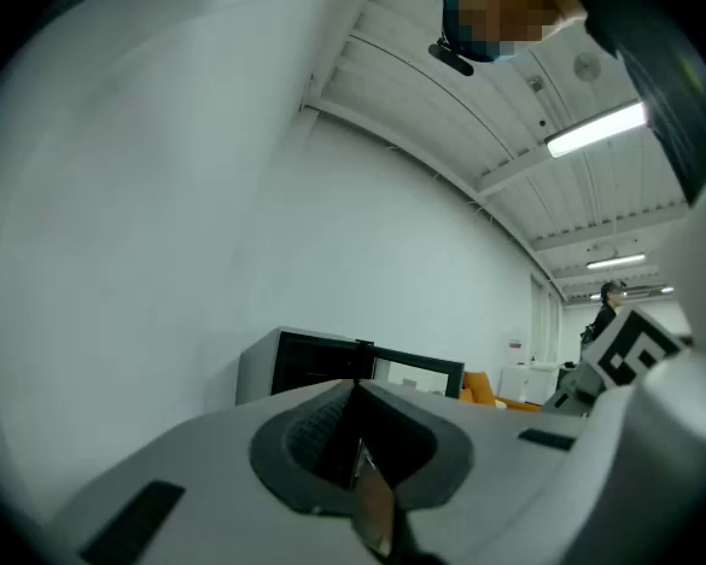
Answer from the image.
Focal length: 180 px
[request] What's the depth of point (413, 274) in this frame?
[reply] Roughly 147.3cm from the viewpoint.
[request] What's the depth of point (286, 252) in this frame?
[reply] Roughly 106.7cm from the viewpoint.
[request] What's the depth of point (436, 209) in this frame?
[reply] Roughly 177.2cm from the viewpoint.
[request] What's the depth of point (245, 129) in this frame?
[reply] Roughly 59.3cm from the viewpoint.
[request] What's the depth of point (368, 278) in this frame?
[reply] Roughly 128.6cm from the viewpoint.
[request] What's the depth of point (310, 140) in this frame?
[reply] Roughly 128.0cm from the viewpoint.
